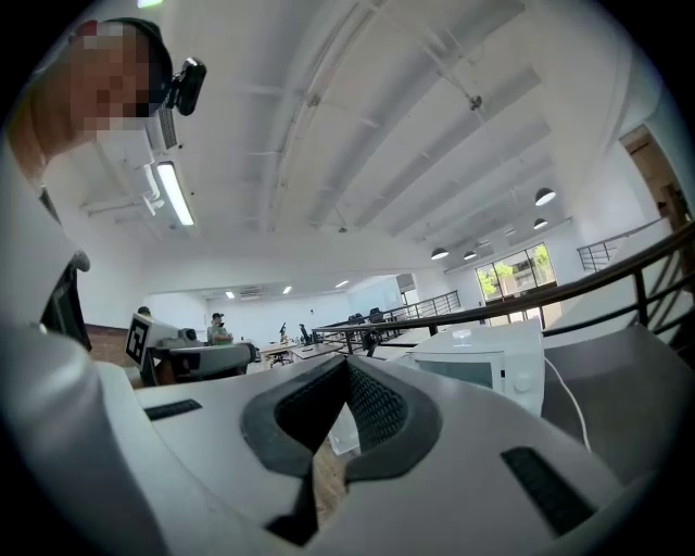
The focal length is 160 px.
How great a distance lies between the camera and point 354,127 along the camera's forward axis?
2.023 m

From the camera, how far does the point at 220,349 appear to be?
0.177 meters

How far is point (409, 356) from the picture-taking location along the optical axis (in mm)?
561

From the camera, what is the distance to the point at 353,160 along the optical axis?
2.653 m

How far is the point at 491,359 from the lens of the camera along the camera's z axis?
33.1 cm

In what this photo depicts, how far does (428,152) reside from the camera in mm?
2729

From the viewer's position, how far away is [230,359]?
0.584 feet

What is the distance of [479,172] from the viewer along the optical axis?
3078mm

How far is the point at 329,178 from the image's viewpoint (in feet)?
9.808
